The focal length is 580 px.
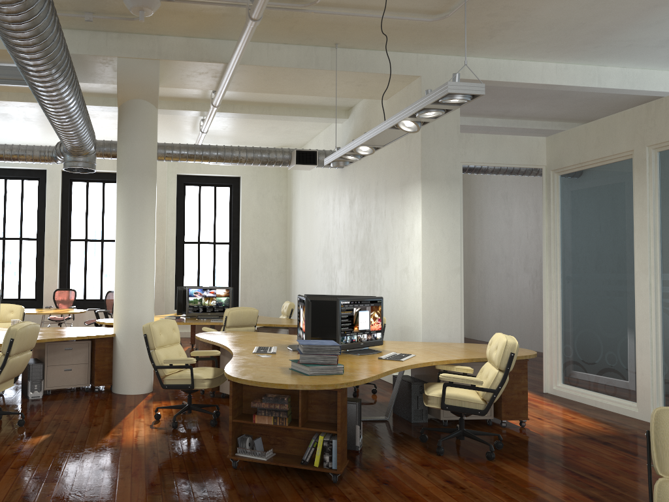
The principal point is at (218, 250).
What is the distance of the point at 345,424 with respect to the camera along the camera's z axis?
4.35 m

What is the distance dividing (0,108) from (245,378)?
8207mm

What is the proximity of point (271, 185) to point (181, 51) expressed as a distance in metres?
7.46

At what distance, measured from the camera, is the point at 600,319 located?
22.7 feet

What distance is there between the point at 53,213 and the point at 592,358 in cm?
1091

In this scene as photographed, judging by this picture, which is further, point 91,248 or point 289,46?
point 91,248

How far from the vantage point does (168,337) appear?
6020 millimetres

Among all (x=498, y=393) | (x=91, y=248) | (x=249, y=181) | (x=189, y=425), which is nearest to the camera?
(x=498, y=393)

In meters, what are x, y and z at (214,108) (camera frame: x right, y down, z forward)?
(-0.06, -2.14, 8.73)

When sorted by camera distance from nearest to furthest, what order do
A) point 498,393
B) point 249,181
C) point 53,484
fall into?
1. point 53,484
2. point 498,393
3. point 249,181

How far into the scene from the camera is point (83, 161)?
8951mm

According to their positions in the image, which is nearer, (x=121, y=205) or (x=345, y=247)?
(x=121, y=205)

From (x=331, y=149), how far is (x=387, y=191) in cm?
280

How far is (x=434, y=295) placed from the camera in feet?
24.6

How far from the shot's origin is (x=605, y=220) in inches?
271

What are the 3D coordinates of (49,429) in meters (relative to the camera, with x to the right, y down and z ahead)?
(-1.62, 1.70, 5.53)

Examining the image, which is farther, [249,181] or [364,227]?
[249,181]

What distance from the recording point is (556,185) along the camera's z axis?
7.65 metres

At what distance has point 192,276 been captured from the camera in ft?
71.7

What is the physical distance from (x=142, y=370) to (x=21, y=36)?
4.22m

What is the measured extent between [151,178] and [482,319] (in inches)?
402

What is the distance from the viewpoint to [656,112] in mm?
6123

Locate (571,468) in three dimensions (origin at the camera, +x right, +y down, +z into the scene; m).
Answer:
(2.80, 1.72, 4.60)
